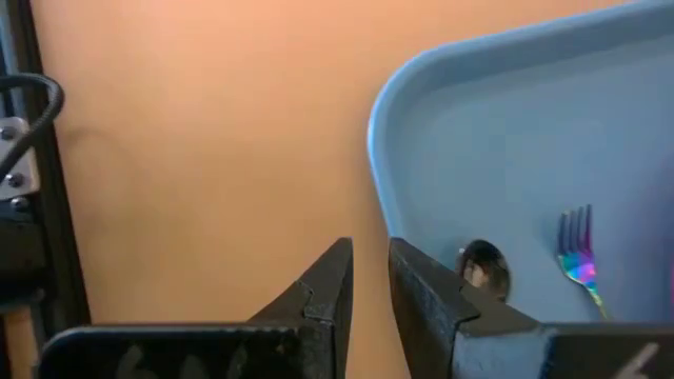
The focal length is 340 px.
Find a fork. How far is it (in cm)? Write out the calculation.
Pixel: (574, 252)
Endpoints: (562, 267), (594, 262)
Span in pixels = √((594 − 562)² + (267 − 262)²) = 32 px
True span ≈ 2.2 cm
Depth = focal length × true span / span in pixels = 340 × 2.2 / 32 = 23.4 cm
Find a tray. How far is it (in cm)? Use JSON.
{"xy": [520, 132], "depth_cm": 23.8}
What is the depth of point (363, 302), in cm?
22.9
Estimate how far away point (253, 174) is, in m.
0.24
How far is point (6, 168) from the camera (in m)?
0.20
